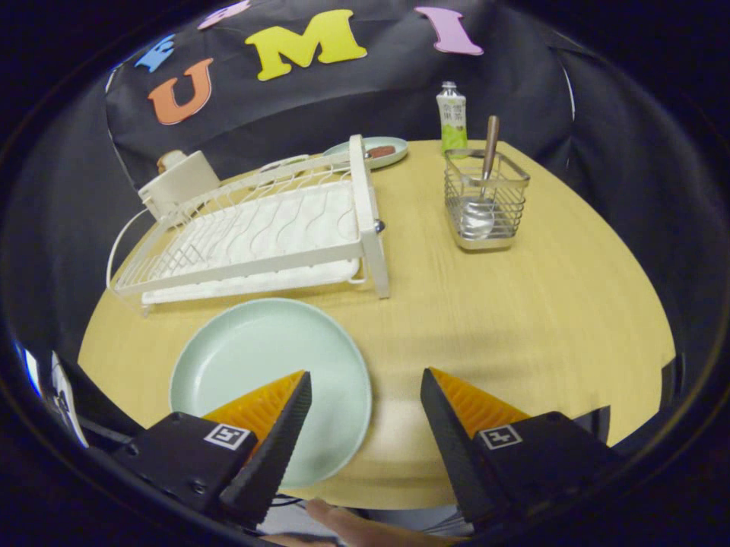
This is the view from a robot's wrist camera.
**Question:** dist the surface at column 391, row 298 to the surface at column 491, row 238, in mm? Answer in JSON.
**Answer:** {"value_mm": 132}

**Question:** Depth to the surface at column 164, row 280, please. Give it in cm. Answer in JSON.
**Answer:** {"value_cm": 20.1}

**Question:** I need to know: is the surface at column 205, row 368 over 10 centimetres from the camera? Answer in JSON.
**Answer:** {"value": true}

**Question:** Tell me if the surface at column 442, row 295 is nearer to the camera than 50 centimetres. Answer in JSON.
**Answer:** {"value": true}

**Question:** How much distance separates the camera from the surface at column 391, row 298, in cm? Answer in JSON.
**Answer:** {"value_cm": 22.5}

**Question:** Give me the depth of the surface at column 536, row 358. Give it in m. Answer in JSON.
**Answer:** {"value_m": 0.155}

